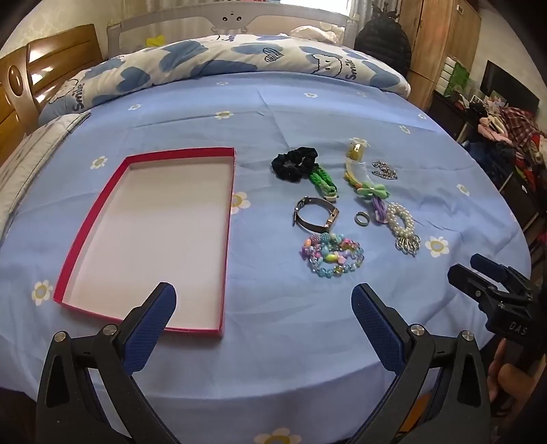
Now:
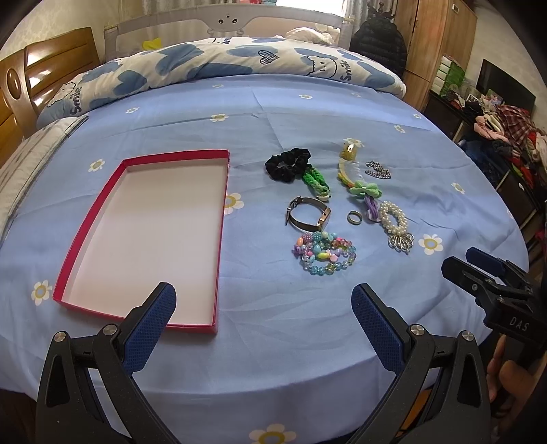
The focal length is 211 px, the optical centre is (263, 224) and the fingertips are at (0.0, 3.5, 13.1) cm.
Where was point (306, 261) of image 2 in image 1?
[314, 263]
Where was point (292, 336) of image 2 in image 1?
[299, 340]
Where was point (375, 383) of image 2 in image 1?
[380, 387]
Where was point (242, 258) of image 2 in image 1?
[248, 260]
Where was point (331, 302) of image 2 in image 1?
[338, 305]
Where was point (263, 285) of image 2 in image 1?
[270, 288]
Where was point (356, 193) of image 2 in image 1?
[364, 194]
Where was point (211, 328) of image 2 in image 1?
[217, 332]
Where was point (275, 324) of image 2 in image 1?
[282, 328]
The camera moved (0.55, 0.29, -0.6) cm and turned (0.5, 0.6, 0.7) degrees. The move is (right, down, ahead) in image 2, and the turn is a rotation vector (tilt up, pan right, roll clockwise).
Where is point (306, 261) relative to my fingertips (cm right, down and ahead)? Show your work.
Same point in image 1: (314, 263)
Lens distortion: small
With the camera's turn undone = (314, 263) rotated by (-0.5, -0.6, -0.7) degrees = (312, 264)
Disparity in x = 312 - 306 = 6 px, too small to triangulate
Estimated depth ≈ 23.7 cm
Right of the camera = (x - centre x) · depth / focal length = (306 - 263) · 23.7 / 211 = 4.8 cm
Down from the camera = (y - centre y) · depth / focal length = (261 - 224) · 23.7 / 211 = 4.2 cm
From the fingertips = (right, down, depth) - fingertips = (4.8, 4.2, 23.7) - (0.0, 3.5, 13.1) = (4.8, 0.7, 10.6) cm
Between the fingers? no
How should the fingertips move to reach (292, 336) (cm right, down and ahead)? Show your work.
Same point in image 1: (299, 340)
Lens distortion: too large to triangulate
Estimated depth ≈ 18.1 cm
Right of the camera ≈ 2.8 cm
Down from the camera ≈ 10.8 cm
From the fingertips = (right, down, depth) - fingertips = (2.8, 10.8, 18.1) - (0.0, 3.5, 13.1) = (2.8, 7.3, 5.0) cm
Between the fingers? no
